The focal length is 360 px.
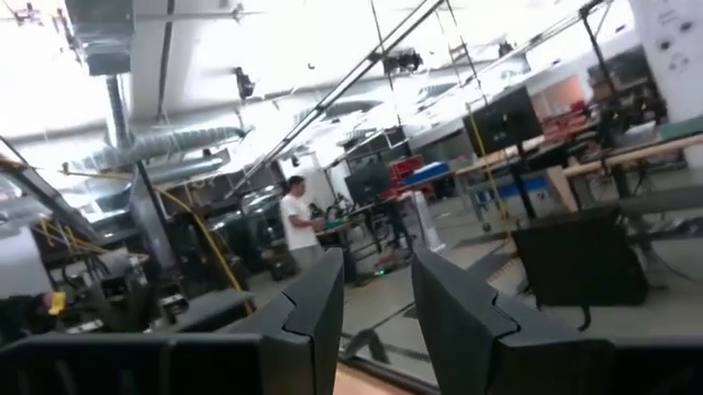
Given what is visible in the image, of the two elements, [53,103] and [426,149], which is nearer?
[53,103]

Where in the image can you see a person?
(298, 224)

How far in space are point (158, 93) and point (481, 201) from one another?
15.178 ft

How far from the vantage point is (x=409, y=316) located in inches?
128.71

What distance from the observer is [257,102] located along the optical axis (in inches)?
206.26

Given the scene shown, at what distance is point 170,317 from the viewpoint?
0.602 meters

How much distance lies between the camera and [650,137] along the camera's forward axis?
2.258m

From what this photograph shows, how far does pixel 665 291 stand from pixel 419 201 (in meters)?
3.350

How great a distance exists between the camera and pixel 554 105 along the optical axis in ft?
16.594

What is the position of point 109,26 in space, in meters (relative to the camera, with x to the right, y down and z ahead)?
(-1.779, -1.286, 2.618)

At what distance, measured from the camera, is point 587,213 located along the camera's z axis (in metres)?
2.271

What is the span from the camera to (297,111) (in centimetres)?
556.8

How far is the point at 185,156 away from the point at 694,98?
6.273m

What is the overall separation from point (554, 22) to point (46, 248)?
711.5 cm

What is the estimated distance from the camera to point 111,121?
397.2cm

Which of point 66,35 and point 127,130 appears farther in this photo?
point 127,130

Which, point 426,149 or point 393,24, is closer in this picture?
point 393,24

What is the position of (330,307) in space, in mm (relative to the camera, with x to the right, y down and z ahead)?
(-4, 23, 74)
